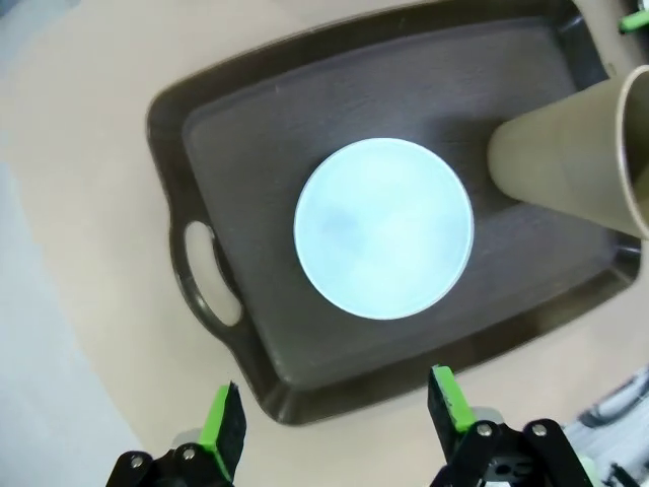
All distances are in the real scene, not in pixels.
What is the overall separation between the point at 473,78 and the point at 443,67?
0.028 m

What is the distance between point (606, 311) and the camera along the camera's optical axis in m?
0.334

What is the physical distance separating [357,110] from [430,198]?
89 millimetres

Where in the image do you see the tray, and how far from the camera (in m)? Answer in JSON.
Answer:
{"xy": [194, 172], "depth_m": 0.266}

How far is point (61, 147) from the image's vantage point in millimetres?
251

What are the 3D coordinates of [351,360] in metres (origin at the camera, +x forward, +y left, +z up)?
(0.306, -0.027, -0.094)

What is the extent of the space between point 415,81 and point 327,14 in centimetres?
8.9

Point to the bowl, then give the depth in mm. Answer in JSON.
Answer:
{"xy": [384, 228], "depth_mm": 255}

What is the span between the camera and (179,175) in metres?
0.266

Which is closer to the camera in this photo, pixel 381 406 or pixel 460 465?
pixel 460 465

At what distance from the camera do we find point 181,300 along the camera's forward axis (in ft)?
0.936

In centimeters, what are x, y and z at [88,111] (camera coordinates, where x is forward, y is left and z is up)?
(24.8, 19.1, 11.6)

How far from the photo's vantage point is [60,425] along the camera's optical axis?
34.7 cm

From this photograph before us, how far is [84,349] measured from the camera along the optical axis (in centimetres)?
28.7

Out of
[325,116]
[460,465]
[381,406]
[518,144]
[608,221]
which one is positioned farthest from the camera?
[381,406]

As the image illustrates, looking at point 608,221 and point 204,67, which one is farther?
point 204,67

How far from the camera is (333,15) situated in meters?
0.250

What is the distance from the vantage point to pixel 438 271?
25.0 cm

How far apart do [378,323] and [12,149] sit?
1.220 ft
